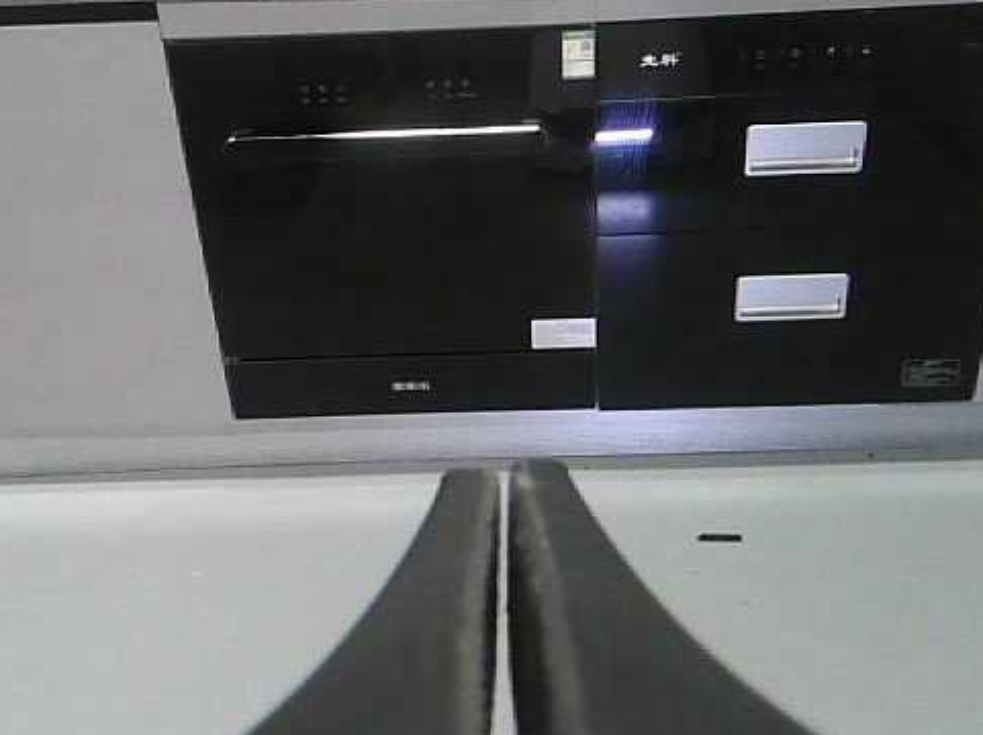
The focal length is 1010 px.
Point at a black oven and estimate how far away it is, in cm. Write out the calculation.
Pixel: (393, 182)
Edges: (201, 230), (593, 216)
Span in the image = sqrt((593 - 201)^2 + (230 - 216)^2) = 392 px
Actual span ≈ 56.7 cm
Depth = focal length * actual span / span in the image = 1010 * 56.7 / 392 = 146.1 cm
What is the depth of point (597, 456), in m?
1.658
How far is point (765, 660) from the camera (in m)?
1.262
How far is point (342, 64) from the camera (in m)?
1.373
